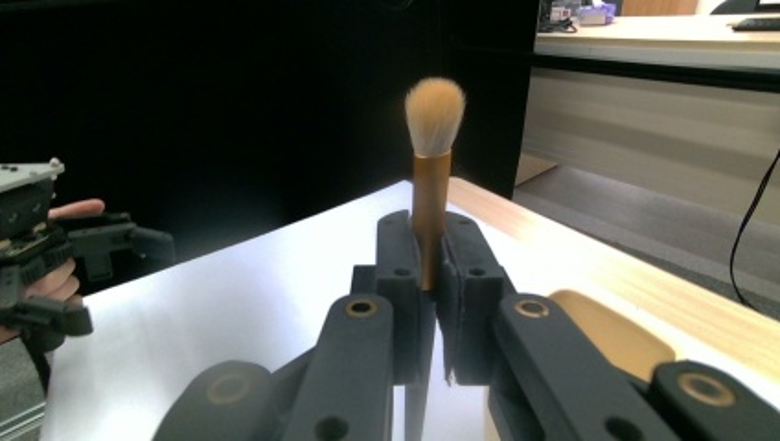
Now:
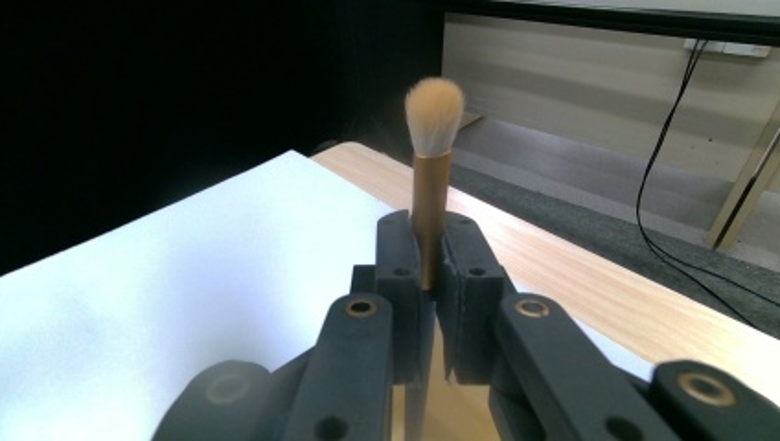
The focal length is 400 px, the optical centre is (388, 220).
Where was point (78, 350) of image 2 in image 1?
[256, 318]
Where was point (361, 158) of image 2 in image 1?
[463, 191]
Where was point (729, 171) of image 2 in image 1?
out of view
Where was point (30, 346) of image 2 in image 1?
[220, 311]
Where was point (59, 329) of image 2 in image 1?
[239, 302]
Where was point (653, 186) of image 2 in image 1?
[750, 246]
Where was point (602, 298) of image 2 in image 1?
[704, 323]
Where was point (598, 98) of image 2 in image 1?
[686, 151]
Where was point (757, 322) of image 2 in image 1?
out of view
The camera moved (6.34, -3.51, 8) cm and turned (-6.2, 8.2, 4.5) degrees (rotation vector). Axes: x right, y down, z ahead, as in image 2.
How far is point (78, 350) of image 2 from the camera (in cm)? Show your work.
In image 1: (256, 318)
Lens distortion: small
Corrected for the turn = (256, 318) rotated by (6.2, -8.2, -4.5) degrees = (200, 290)
Shift in x = 200 − 78 = 122 px
Pixels from centre = 200 − 388 = -188 px
Depth = (focal length × move right − pixels from centre × move ahead) ÷ shift = (400 × 6.34 − (-188) × 8) ÷ 122 = (2536 − (-1504)) ÷ 122 = 4040 ÷ 122 = 33.1 cm
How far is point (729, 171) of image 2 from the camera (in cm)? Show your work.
In image 1: out of view, so can't triangulate
Estimated depth ≈ 109.1 cm
